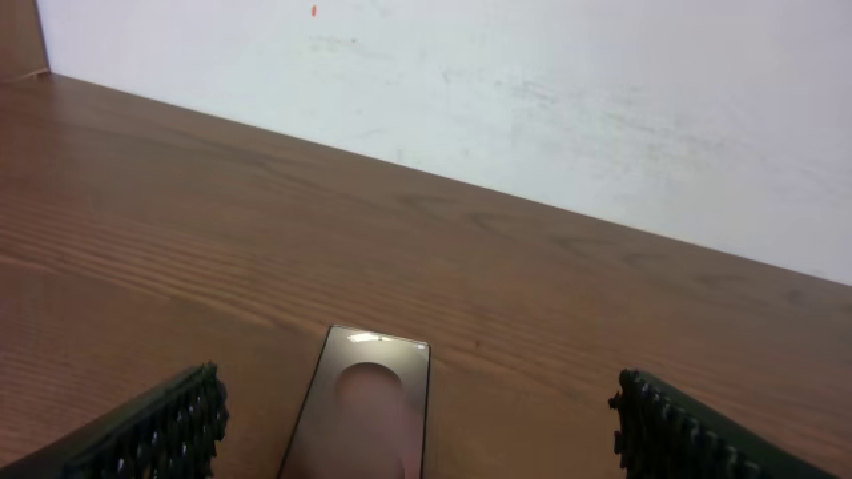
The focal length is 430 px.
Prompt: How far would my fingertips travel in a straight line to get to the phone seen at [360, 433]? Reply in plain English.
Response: The straight-line distance between the gripper tips and the phone seen at [360, 433] is 7.6 in.

